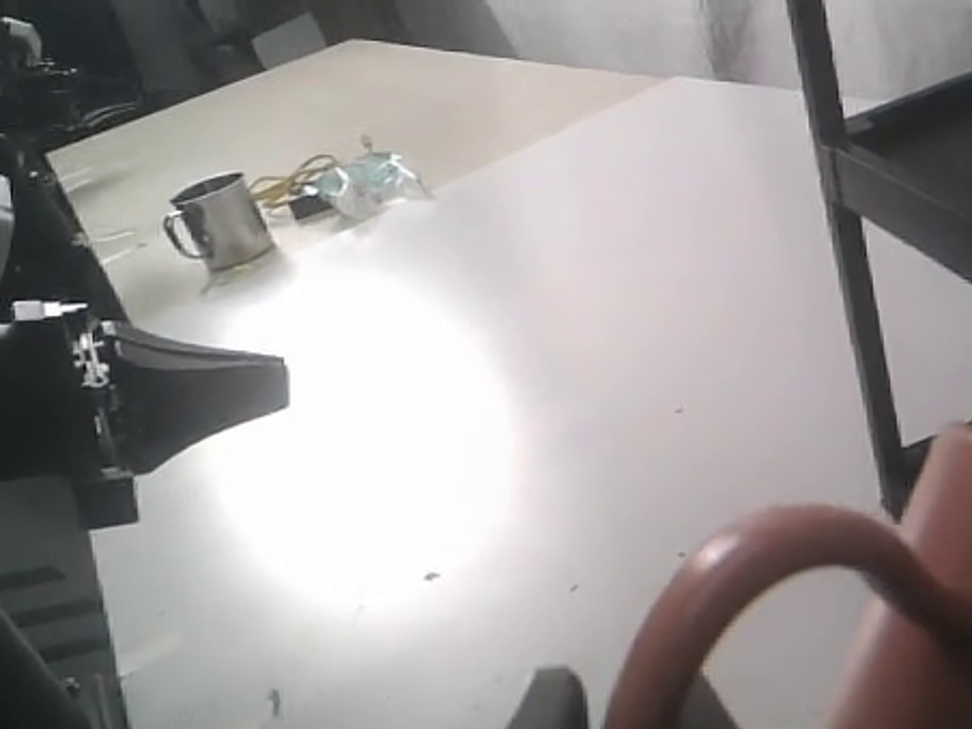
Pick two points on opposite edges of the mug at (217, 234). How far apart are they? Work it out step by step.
True size ~ 10.9 cm
Opposite edges: (194, 183), (232, 265)
Apparent size = sqrt((232 - 194)**2 + (265 - 183)**2) = 90 px
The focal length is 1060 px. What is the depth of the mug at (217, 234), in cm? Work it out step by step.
Distance = focal length * true size / apparent size = 1060 * 10.9 / 90 = 128.4 cm
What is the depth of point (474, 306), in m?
0.902
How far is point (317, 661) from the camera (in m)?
0.540
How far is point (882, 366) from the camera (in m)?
0.465
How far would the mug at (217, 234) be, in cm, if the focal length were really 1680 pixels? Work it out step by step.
Distance = focal length * true size / apparent size = 1680 * 10.9 / 90 = 203.5 cm
